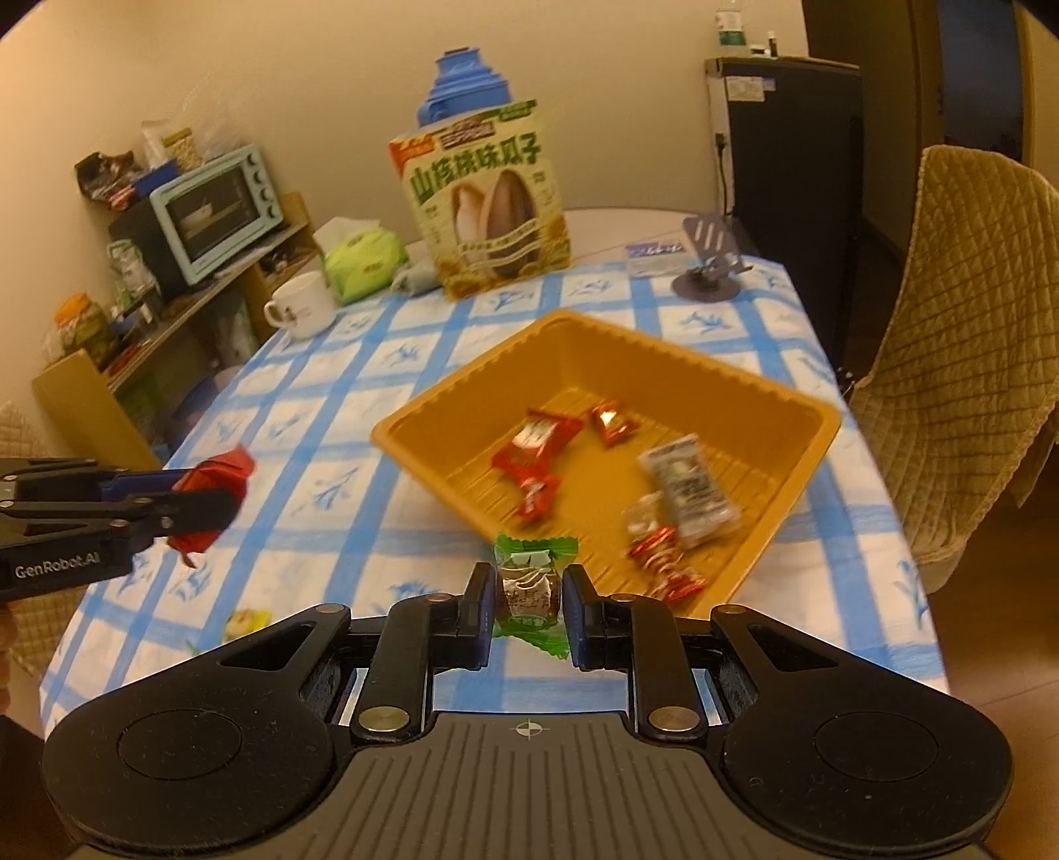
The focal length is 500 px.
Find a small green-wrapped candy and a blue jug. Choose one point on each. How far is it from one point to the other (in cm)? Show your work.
Small green-wrapped candy: at (528, 583), depth ≈ 12.8 cm
Blue jug: at (464, 80), depth ≈ 55.2 cm
Gap across the image ≈ 57.7 cm
Depth gap = 55.2 - 12.8 = 42.4 cm
Total distance = √(gap across the image² + depth gap²) = √(57.7² + 42.4²) = 71.6 cm
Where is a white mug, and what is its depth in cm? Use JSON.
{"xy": [302, 308], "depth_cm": 66.1}
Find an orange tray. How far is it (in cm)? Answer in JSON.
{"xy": [665, 351], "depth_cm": 36.7}
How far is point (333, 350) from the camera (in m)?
0.638
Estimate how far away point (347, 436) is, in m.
0.483
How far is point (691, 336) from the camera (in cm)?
48.7
